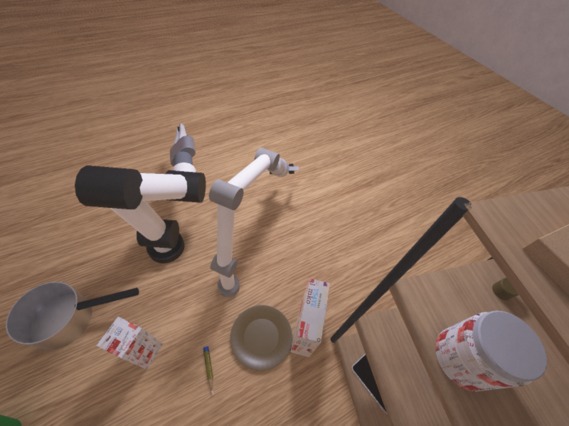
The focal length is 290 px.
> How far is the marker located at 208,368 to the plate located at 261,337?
Approximately 16.8 centimeters
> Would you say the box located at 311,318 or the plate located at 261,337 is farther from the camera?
The plate
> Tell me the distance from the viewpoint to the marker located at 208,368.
Approximately 80.8 centimeters
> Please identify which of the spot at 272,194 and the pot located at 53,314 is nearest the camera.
The pot located at 53,314
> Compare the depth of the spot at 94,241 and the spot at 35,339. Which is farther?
The spot at 94,241
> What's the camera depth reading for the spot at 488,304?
Approximately 49.8 centimeters
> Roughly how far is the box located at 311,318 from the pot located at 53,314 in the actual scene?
Approximately 78.4 centimeters
